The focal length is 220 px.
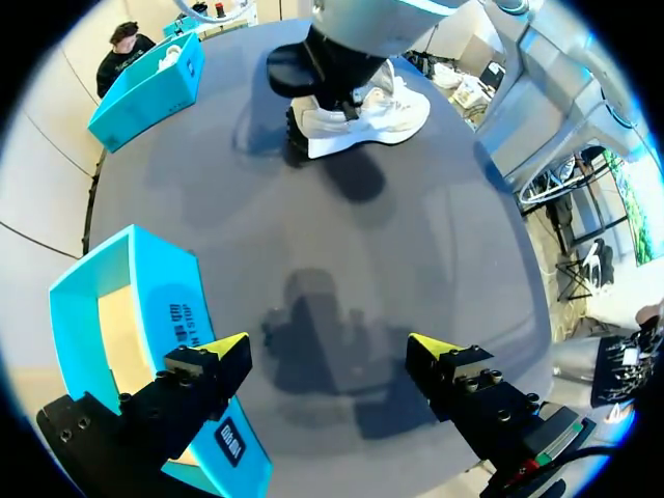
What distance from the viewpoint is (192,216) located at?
0.305 metres

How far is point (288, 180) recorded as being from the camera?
329 millimetres

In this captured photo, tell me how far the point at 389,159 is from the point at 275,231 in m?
0.232

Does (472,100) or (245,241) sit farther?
(472,100)

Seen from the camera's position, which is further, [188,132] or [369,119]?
[188,132]

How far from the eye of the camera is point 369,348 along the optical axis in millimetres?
278

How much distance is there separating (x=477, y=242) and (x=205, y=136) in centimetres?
55.8

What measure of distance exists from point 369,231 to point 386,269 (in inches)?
2.34

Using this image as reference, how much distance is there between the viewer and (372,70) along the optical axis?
16.2 centimetres

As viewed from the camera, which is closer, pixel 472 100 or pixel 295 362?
pixel 295 362

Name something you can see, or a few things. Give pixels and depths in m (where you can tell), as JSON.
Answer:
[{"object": "blue box", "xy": [146, 93]}, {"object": "shoebox", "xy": [157, 281], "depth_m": 0.177}, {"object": "shoe", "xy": [368, 115], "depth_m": 0.282}]

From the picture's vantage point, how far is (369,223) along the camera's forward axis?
0.320 m

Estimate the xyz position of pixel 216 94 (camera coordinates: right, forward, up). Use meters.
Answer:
(-0.280, 0.380, 0.393)

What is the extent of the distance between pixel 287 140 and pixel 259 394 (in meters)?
0.412

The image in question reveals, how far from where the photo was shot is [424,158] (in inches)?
14.17

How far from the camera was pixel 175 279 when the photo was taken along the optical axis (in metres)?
0.217

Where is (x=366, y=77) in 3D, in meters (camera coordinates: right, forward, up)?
(0.039, 0.173, 0.186)

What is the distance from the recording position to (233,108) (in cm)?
36.7
